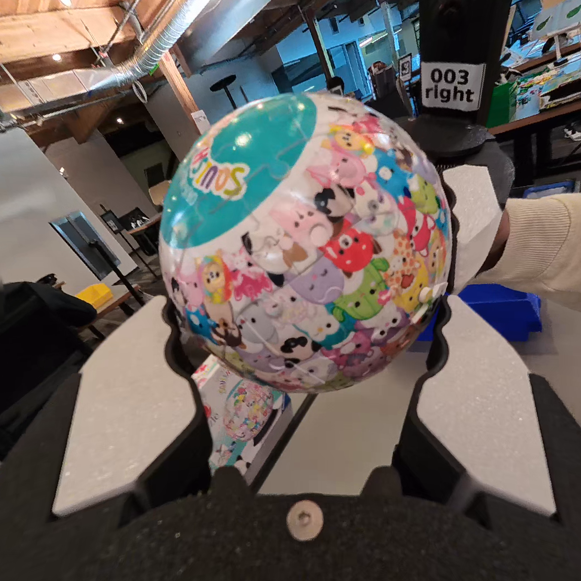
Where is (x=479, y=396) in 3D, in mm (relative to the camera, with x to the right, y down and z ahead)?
(48, 27, 71)

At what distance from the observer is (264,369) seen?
0.105 metres

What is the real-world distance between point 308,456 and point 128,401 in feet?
1.663

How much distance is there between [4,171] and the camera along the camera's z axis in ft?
17.809

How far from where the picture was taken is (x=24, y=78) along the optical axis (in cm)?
483.2

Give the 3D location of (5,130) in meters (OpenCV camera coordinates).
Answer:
(-4.032, -2.236, 4.765)

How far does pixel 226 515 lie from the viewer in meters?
0.048

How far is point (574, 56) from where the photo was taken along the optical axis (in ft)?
5.928

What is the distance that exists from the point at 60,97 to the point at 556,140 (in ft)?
19.658

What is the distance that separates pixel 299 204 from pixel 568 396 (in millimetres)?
522

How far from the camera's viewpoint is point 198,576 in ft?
0.135

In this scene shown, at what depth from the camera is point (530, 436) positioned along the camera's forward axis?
6.0cm

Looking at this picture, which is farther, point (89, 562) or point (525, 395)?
point (525, 395)

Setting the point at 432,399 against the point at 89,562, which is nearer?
the point at 89,562

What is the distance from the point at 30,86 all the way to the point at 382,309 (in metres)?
6.082

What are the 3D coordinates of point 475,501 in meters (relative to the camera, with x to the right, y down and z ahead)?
(0.036, 0.041, 0.053)

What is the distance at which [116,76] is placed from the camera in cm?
508.9

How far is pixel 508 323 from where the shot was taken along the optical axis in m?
0.475

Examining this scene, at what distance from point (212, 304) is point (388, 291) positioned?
0.182 feet

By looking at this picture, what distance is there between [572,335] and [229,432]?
59.4 centimetres
